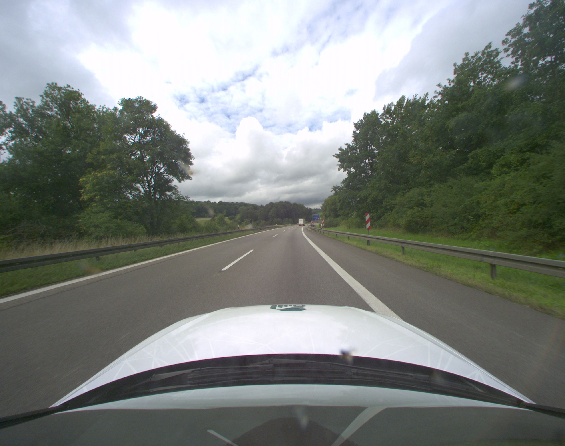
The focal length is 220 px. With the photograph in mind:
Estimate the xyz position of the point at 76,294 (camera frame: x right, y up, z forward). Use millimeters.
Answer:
(-4664, -1588, 4935)

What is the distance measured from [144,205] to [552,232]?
21.2 m

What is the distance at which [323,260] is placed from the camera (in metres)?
8.69

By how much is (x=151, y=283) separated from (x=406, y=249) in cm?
1065

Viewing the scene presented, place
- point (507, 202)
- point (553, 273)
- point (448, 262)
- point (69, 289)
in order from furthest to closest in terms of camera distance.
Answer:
point (507, 202) > point (448, 262) > point (69, 289) > point (553, 273)

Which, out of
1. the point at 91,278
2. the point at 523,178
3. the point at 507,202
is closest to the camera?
the point at 91,278

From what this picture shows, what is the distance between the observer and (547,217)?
24.8ft

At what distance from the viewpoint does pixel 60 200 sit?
70.9 ft

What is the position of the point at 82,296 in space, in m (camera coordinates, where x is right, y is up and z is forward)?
(-4.40, -1.59, 4.81)

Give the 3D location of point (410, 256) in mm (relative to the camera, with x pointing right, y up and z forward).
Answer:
(5176, -1347, 8685)

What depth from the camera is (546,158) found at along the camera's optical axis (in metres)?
7.52

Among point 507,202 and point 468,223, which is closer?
point 507,202

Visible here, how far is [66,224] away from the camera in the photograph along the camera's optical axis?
60.8ft

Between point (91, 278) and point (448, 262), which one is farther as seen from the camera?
point (448, 262)

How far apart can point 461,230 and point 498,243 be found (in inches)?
164

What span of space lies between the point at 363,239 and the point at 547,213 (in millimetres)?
9449

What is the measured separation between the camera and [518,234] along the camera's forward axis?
8.01 meters

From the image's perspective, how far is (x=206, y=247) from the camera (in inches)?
573

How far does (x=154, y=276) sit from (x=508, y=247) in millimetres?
13570

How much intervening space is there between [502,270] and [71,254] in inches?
510

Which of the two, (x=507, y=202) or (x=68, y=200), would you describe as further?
(x=68, y=200)

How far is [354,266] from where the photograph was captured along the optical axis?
7440 millimetres

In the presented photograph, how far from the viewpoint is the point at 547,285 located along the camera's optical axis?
4.49 metres
